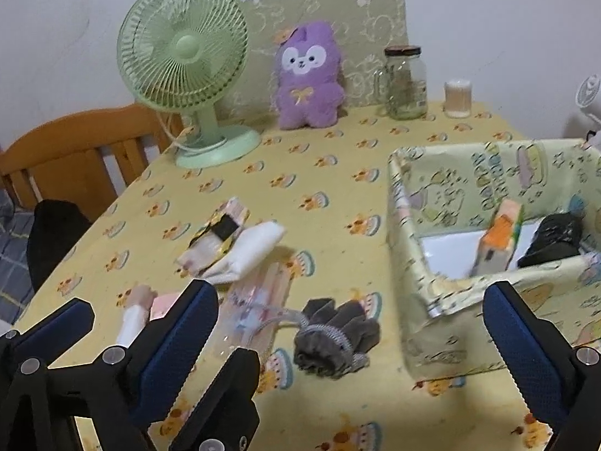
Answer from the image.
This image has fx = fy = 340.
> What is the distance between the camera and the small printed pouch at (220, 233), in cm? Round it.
Approximately 27 cm.
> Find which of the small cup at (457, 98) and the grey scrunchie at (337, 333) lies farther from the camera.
The small cup.
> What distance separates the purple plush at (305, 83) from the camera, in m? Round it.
Approximately 0.62 m.
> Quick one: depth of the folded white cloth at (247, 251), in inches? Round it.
Approximately 10 in.
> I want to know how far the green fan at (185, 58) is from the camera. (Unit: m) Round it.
Approximately 0.42 m.
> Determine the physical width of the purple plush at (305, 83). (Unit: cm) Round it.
Approximately 13 cm.
